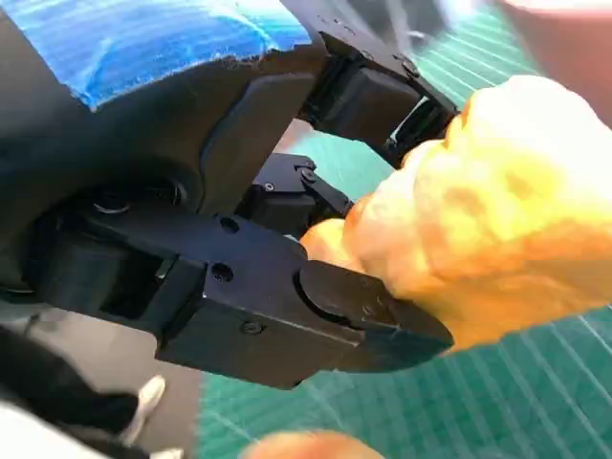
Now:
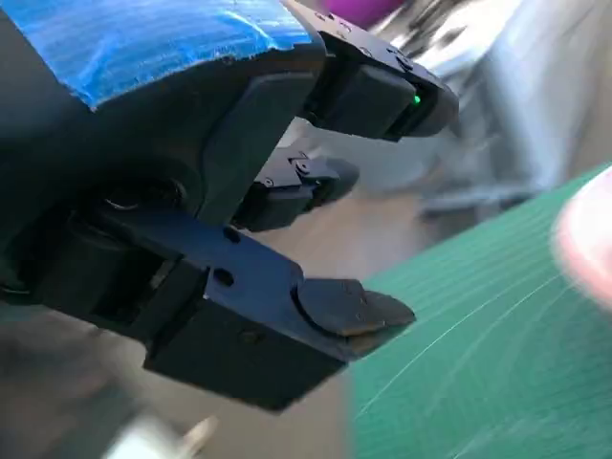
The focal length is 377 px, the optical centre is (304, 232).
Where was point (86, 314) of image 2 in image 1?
on the gripper
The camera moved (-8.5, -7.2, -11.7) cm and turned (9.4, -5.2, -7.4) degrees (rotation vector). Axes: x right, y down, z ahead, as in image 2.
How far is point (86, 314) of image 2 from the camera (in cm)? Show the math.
In image 1: it moves with the camera, so can't triangulate
Depth by eye ≈ 6.4 cm
